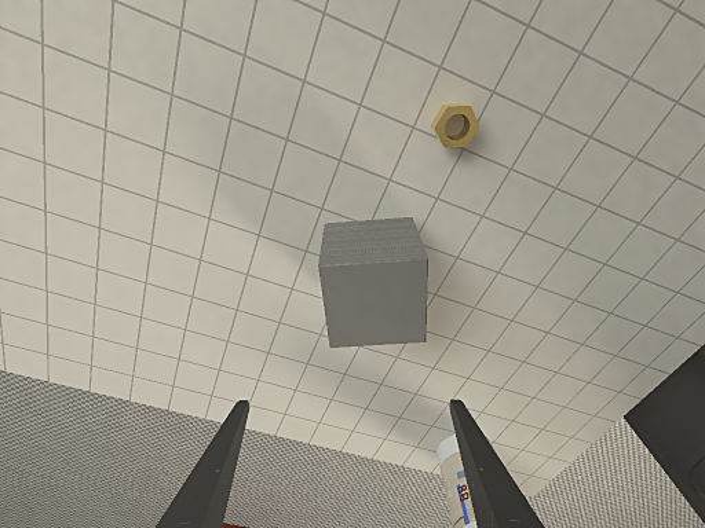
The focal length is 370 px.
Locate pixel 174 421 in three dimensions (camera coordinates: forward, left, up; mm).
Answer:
(1708, 831, -735)

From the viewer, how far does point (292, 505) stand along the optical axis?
205.9 cm

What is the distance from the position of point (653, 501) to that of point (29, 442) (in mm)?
3298

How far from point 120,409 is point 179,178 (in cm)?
188.8

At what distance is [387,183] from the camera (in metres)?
0.20

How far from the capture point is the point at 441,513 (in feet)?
6.92

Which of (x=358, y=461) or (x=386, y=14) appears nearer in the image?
(x=386, y=14)

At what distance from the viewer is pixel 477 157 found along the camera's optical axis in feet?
0.65

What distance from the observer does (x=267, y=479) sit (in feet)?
6.35

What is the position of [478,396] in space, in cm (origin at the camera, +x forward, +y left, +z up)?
(28.7, -9.9, -10.4)

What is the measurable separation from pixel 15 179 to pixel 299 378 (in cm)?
21.1

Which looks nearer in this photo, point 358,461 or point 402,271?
point 402,271

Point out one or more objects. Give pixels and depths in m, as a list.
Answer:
- nut (466, 131): 0.184 m
- block (373, 282): 0.175 m

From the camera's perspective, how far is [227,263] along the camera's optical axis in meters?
0.23

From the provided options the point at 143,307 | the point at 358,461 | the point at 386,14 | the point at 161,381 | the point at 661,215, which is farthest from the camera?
the point at 358,461

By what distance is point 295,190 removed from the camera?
0.20 m

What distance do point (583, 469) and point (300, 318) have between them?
7.581ft

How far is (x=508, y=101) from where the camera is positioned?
0.18 m
